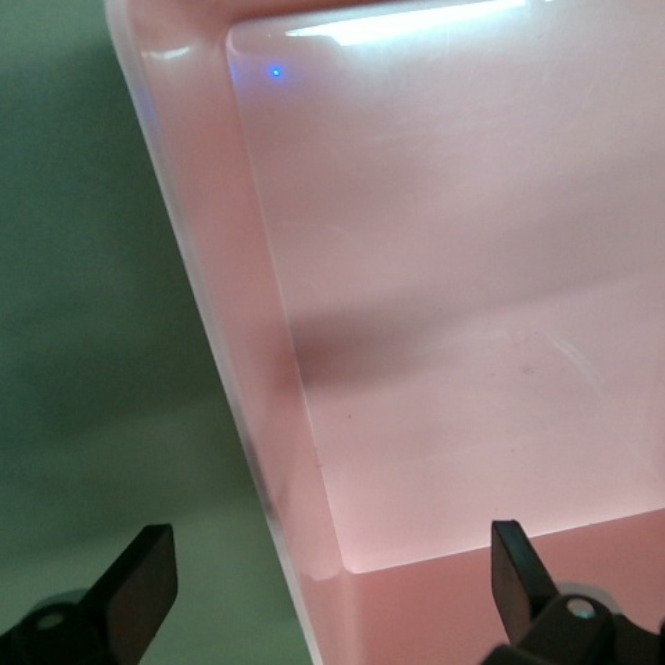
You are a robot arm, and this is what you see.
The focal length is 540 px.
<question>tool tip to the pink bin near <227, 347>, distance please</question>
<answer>67 millimetres</answer>
